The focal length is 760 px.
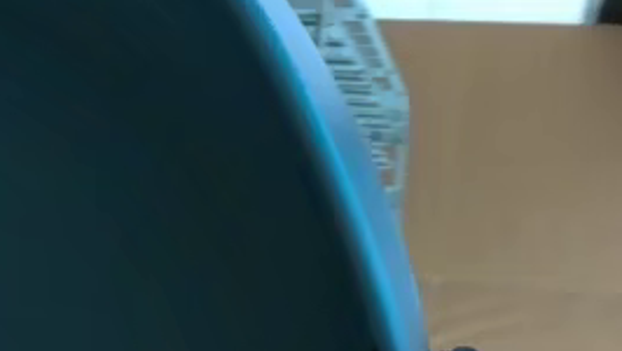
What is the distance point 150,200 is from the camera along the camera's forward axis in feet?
0.432

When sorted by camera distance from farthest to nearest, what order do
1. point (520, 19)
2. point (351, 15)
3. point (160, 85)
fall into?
point (520, 19)
point (351, 15)
point (160, 85)

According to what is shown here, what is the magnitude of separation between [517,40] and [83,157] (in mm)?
1127

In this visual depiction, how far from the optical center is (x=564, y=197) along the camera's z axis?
1.115 meters

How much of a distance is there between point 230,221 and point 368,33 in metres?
0.751

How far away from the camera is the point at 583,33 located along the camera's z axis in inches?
45.56

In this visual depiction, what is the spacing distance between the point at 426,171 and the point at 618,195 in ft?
0.957

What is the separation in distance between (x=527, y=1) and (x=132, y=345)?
107.5 cm

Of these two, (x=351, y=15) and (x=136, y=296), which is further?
(x=351, y=15)

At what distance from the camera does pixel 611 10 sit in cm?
112.0

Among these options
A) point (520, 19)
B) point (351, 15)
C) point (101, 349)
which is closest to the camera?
point (101, 349)

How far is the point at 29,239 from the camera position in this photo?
14.4 centimetres

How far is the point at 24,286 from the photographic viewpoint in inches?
5.80

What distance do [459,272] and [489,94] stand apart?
0.923 feet

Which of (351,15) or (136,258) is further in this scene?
(351,15)

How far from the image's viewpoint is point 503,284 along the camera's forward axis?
3.646 ft

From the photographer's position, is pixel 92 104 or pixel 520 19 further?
pixel 520 19

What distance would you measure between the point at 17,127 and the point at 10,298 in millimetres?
32

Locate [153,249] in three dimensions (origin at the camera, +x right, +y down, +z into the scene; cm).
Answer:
(-2.6, 1.2, 13.4)

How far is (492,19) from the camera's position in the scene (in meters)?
1.193

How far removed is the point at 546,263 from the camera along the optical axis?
110.3cm

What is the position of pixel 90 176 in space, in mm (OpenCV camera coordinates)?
(-37, 0, 136)

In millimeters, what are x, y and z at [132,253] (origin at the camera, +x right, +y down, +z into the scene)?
(-30, 13, 136)
